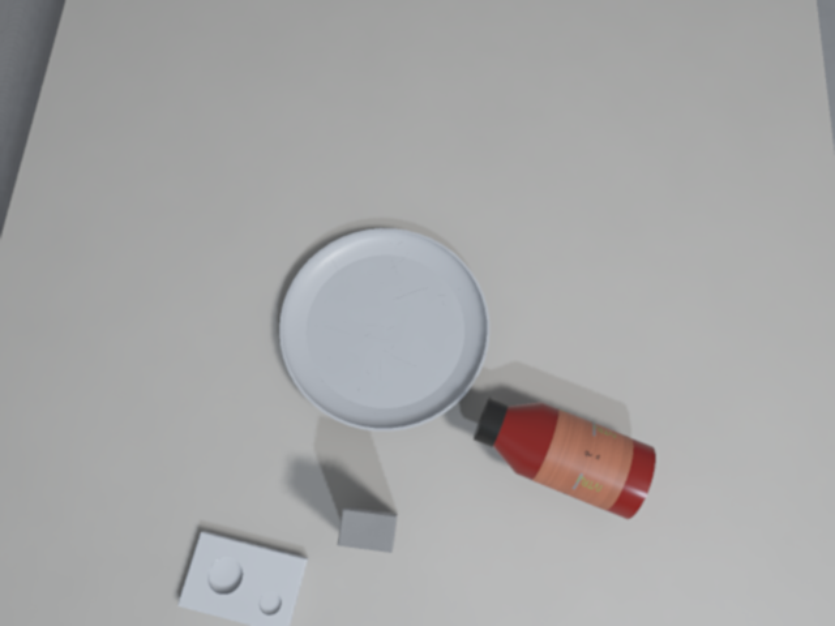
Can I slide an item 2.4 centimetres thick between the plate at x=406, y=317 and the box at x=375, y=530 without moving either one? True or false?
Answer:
true
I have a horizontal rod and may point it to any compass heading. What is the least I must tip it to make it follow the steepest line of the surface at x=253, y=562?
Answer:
0 deg
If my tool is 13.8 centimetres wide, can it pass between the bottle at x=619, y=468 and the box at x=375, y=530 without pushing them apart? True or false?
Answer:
false
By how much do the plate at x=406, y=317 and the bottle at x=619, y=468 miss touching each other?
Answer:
1.5 centimetres
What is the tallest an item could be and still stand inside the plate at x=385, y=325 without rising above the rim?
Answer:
1.0 centimetres
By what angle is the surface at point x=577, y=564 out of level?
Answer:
0 deg
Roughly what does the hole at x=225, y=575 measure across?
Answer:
2.2 centimetres
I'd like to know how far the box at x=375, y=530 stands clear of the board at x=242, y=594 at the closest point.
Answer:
2.7 centimetres
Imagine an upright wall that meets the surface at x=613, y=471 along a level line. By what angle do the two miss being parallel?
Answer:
82 deg
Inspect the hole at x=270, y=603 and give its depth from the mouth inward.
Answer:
0.4 centimetres
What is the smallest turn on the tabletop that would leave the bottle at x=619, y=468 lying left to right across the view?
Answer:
22 deg
